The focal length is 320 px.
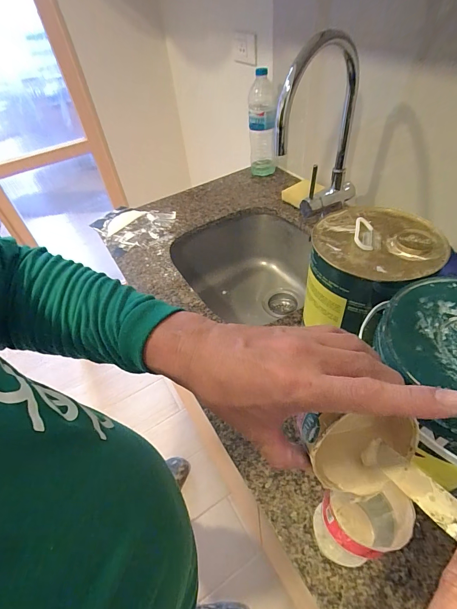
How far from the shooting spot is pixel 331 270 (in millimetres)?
398

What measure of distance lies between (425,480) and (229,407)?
5.50 inches

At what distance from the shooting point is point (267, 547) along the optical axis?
1.089 m

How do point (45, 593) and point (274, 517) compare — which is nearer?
point (45, 593)

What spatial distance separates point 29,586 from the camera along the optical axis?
173 millimetres

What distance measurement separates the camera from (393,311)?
0.324 m

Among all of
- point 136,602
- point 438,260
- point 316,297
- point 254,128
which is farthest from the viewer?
point 254,128

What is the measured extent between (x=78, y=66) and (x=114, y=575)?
1.474 m

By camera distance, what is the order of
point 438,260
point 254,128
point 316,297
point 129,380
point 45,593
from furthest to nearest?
point 129,380 > point 254,128 > point 316,297 > point 438,260 > point 45,593

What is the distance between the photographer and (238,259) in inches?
39.40

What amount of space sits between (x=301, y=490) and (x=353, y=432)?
182 millimetres

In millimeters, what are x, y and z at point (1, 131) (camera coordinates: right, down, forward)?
(-1062, -807, 1486)

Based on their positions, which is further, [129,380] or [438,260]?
[129,380]

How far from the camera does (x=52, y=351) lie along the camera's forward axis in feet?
1.050

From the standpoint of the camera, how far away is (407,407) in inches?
7.04

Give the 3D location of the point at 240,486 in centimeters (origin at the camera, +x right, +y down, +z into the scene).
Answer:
(4.7, 70.1, 122.1)

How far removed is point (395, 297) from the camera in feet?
1.095

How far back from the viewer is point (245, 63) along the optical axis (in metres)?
0.955

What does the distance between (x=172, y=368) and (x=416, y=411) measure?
0.537 ft

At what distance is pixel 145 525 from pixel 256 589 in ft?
3.523

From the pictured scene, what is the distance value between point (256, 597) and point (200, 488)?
373 millimetres

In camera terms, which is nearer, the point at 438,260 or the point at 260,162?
the point at 438,260

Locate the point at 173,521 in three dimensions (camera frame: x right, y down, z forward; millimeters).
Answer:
(-52, 205, 301)
